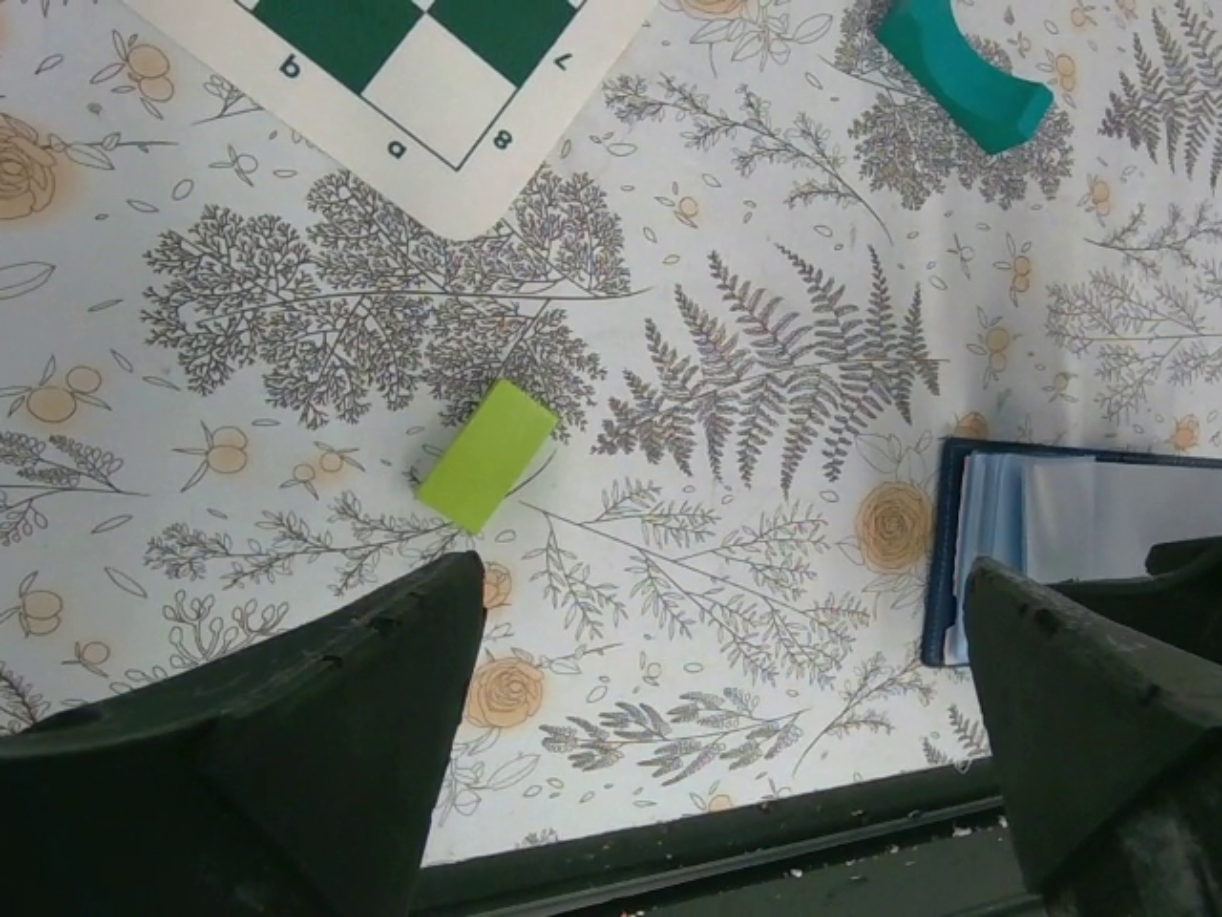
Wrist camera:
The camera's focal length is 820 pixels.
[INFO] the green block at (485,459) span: 1.9 in
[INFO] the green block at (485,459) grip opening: 0.9 in
